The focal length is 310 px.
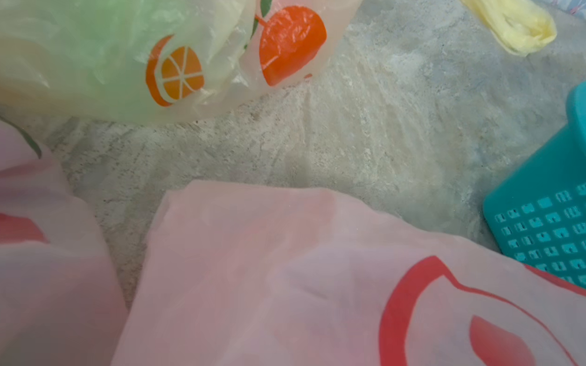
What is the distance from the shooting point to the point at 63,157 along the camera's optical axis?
0.18m

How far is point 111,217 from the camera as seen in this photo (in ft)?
0.57

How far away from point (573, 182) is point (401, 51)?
0.587 ft

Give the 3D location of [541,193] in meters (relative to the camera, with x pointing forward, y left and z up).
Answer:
(0.199, -0.166, -0.007)

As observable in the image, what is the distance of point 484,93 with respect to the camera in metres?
0.32

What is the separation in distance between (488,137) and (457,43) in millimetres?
105

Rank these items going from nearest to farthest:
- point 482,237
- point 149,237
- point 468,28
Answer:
point 149,237 < point 482,237 < point 468,28

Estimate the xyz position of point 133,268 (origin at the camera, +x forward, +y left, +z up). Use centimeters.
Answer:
(16.6, 8.3, -4.3)

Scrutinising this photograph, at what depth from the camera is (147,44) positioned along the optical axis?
0.15 metres

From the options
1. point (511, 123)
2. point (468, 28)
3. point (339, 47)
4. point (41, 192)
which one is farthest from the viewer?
point (468, 28)

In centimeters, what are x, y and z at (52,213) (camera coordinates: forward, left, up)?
(12.7, 9.3, -1.2)

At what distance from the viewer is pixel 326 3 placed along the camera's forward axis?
19.0cm

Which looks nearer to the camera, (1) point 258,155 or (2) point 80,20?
(2) point 80,20

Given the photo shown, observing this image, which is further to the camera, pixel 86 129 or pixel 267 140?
pixel 267 140

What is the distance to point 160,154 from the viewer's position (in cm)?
19.5

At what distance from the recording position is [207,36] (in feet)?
0.51

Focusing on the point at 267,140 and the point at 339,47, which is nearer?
the point at 267,140

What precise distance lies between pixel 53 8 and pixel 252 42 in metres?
0.08

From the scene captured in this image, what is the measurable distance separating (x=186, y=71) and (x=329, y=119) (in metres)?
0.12

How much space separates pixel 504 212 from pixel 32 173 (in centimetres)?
28.0

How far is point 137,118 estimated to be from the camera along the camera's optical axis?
17.7 cm

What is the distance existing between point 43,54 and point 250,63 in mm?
91

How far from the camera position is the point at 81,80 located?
151mm
